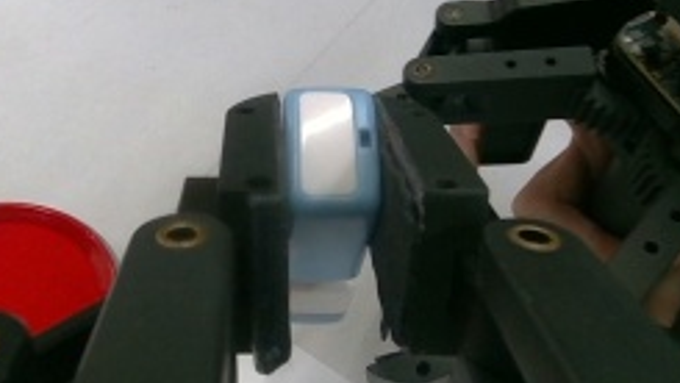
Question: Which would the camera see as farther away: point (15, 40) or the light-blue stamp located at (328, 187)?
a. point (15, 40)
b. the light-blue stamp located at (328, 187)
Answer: a.

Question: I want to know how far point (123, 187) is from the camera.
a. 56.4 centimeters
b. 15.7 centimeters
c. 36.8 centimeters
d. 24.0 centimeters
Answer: d.

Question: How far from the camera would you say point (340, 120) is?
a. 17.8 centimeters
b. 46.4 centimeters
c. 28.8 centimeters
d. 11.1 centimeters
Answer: d.

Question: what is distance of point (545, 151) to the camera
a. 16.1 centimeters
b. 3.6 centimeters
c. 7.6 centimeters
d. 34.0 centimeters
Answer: d.

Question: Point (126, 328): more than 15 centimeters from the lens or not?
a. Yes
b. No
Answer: b.

